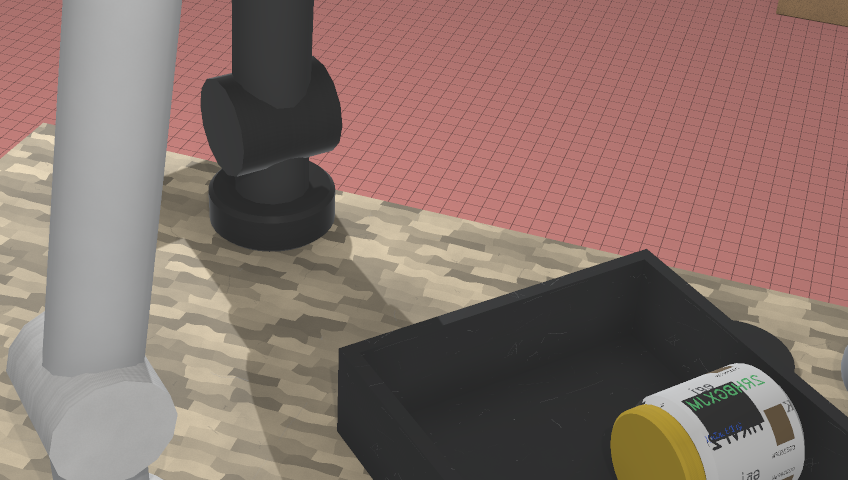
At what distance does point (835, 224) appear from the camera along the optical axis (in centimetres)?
272.2

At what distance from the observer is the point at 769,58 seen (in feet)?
10.949

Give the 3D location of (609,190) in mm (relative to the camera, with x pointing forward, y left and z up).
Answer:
(2785, -392, 105)

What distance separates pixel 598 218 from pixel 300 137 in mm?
1707

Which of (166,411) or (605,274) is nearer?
(166,411)

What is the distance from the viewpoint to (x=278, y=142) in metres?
1.040

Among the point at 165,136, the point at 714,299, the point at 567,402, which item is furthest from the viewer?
the point at 714,299

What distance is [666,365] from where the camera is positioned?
98.9 centimetres

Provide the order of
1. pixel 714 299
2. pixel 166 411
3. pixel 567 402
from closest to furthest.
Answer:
pixel 166 411, pixel 567 402, pixel 714 299

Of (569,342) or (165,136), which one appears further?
(569,342)

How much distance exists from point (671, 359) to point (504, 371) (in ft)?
0.416

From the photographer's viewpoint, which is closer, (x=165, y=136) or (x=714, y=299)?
(x=165, y=136)

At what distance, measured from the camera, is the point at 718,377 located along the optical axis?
0.852 meters

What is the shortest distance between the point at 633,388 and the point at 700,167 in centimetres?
198.3

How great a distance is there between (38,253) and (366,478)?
0.365 m

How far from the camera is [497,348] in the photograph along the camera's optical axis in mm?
946

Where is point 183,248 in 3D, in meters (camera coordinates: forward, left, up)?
(1.089, 0.199, -0.007)

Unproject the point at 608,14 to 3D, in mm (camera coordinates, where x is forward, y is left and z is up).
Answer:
(3503, -490, 599)

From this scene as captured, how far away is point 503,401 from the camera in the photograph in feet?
3.116

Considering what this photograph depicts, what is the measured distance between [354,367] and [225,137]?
276mm

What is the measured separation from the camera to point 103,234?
65.7 cm

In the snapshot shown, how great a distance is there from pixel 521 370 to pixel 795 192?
1.989 metres

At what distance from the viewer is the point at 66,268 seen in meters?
0.671
